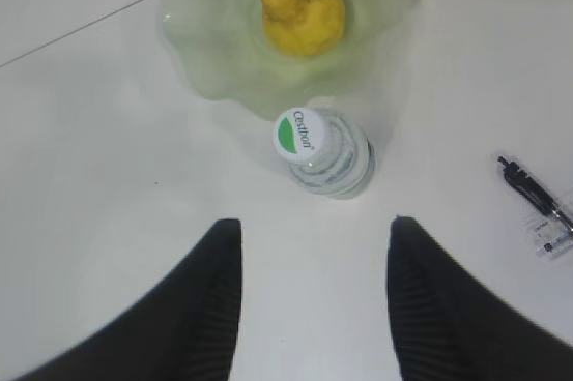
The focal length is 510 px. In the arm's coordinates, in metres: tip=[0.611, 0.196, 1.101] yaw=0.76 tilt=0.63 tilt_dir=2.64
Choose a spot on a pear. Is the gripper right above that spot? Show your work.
Pear: at (303, 13)
Spot straight below the gripper: (389, 245)
Gap right in the image ≈ -0.061 m
Gap up in the image ≈ 0.184 m
Image right, in the arm's axes = (cos(yaw), sin(yaw)) = (cos(0.76), sin(0.76)) = (0.725, 0.689)
Image up, in the arm's axes = (-sin(yaw), cos(yaw)) = (-0.689, 0.725)
Move = gap right × image right + gap up × image up = -0.061 × (0.725, 0.689) + 0.184 × (-0.689, 0.725) = (-0.171, 0.091) m
New position = tip + move = (0.611, 0.196) + (-0.171, 0.091) = (0.440, 0.287) m
Length of the move = √((-0.171)² + 0.091²) = 0.194 m
Lined up (within 0.02 m)? 0.194 ≥ 0.02, so no
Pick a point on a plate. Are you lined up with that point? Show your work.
Plate: at (205, 46)
Spot straight below the gripper: (389, 245)
Gap right in the image ≈ -0.162 m
Gap up in the image ≈ 0.177 m
Image right, in the arm's axes = (cos(yaw), sin(yaw)) = (cos(0.76), sin(0.76)) = (0.725, 0.689)
Image up, in the arm's axes = (-sin(yaw), cos(yaw)) = (-0.689, 0.725)
Move = gap right × image right + gap up × image up = -0.162 × (0.725, 0.689) + 0.177 × (-0.689, 0.725) = (-0.239, 0.017) m
New position = tip + move = (0.611, 0.196) + (-0.239, 0.017) = (0.372, 0.213) m
Length of the move = √((-0.239)² + 0.017²) = 0.240 m
Lined up (within 0.02 m)? 0.240 ≥ 0.02, so no
